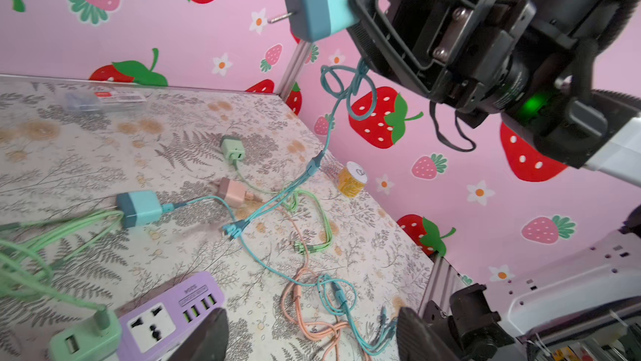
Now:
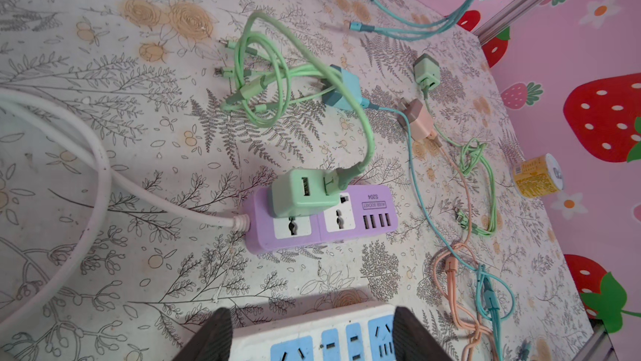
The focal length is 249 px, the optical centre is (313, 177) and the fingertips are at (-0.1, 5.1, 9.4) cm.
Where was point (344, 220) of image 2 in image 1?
[161, 330]
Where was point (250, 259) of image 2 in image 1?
out of view
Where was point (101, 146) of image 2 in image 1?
out of view
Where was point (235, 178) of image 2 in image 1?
out of view
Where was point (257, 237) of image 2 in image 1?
out of view
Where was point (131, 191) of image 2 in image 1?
out of view
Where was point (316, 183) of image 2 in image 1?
[84, 333]
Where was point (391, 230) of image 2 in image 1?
[224, 302]
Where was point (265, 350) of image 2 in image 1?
out of view
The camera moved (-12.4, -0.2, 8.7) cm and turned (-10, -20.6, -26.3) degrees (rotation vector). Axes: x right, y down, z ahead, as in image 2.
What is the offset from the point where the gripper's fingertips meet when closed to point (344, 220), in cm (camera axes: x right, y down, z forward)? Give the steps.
In image 1: (161, 330)
Lens distortion: small
With the camera's turn undone = (161, 330) rotated by (10, 20.6, 26.3) degrees = (238, 212)
Shift in x = 238 - 344 = -106 px
Pixels from centre = 238 - 313 = -75 px
Depth = (focal length × move right - pixels from centre × move ahead) / shift = (249 × (-12.4) - (-75) × 8.7) / (-106) = (-3087.6 - (-652.5)) / (-106) = -2435.1 / (-106) = 23.0 cm
Right of the camera ≈ 2.9 cm
Down from the camera ≈ 3.7 cm
From the fingertips = (right, down, depth) - fingertips = (2.9, 3.7, 23.0) - (-0.1, 5.1, 9.4) = (3.0, -1.4, 13.6) cm
Between the fingers? no
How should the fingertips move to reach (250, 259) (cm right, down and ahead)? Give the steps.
In image 1: out of view, so can't triangulate
Depth by eye ≈ 21.3 cm
Right of the camera ≈ -5.4 cm
Down from the camera ≈ 6.5 cm
From the fingertips = (right, down, depth) - fingertips = (-5.4, 6.5, 21.3) - (-0.1, 5.1, 9.4) = (-5.3, 1.4, 11.9) cm
Between the fingers? no
